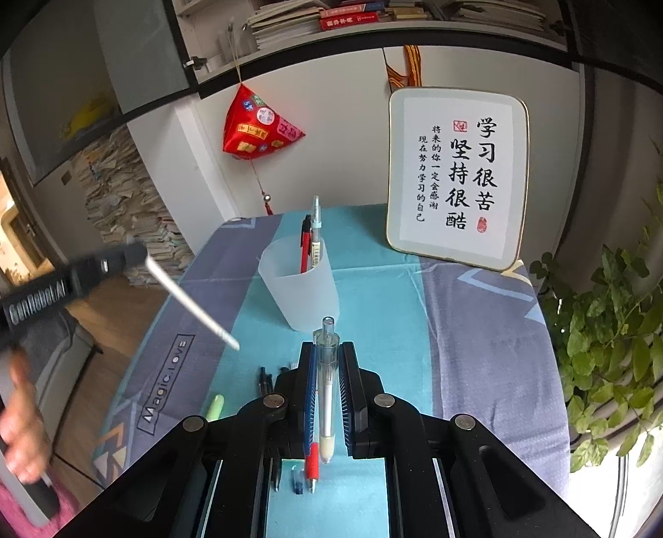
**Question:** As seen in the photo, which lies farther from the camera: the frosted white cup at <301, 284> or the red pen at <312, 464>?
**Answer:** The frosted white cup.

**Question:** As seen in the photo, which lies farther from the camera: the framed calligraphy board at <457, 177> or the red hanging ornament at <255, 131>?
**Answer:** The red hanging ornament.

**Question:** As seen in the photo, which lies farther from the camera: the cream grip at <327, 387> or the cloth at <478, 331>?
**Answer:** The cloth.

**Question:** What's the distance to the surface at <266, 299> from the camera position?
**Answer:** Around 36.7 centimeters.

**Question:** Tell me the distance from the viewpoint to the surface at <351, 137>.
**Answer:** Around 59.8 centimeters.

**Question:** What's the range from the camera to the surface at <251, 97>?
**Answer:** Around 50.5 centimeters.

